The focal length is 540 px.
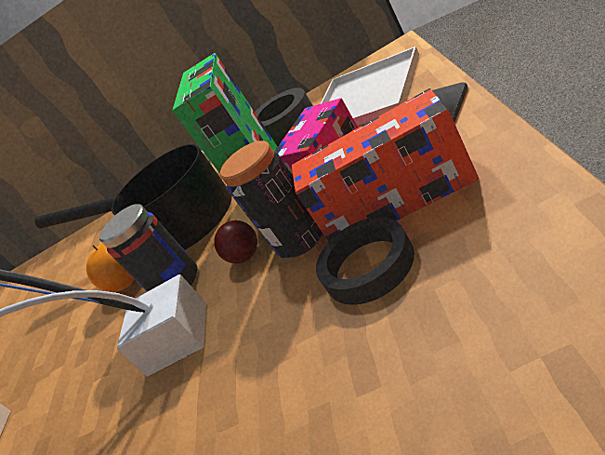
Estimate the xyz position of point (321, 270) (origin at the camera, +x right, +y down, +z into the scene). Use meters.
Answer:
(0.019, 0.045, 0.577)

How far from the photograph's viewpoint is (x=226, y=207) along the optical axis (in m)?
0.855

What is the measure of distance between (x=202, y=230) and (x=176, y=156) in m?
0.169

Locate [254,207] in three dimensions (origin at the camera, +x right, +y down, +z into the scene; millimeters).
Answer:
(-55, -23, 614)

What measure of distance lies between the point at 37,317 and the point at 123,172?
0.518m

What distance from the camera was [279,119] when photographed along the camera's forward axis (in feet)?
2.939

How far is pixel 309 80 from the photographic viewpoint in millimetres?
1285

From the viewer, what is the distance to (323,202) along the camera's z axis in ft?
1.938

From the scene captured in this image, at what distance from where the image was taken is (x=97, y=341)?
0.762 m

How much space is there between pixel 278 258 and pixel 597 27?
2462 mm

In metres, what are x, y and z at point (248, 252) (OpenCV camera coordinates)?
(-0.069, 0.032, 0.690)

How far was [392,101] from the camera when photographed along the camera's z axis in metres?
0.830

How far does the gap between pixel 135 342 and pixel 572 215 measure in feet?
1.531

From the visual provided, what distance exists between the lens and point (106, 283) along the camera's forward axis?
0.799 m

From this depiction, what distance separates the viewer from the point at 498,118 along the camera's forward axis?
658 millimetres

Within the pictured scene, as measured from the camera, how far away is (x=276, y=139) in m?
0.918

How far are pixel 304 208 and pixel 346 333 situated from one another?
0.172m
